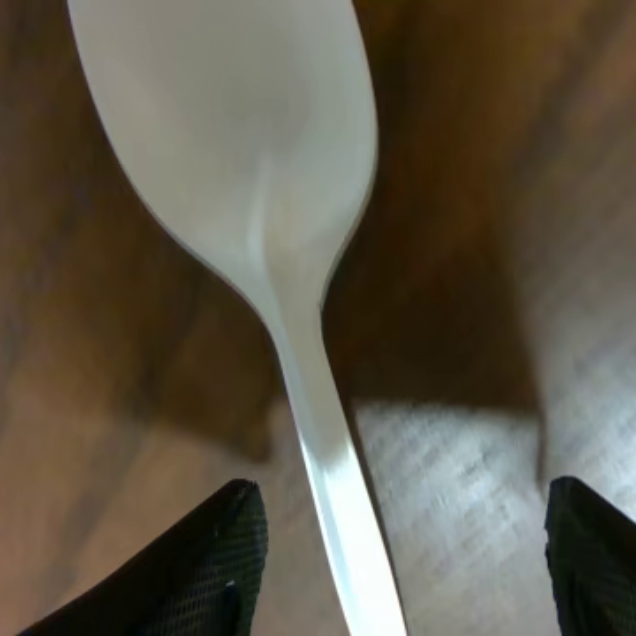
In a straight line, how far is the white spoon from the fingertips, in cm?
About 7 cm.
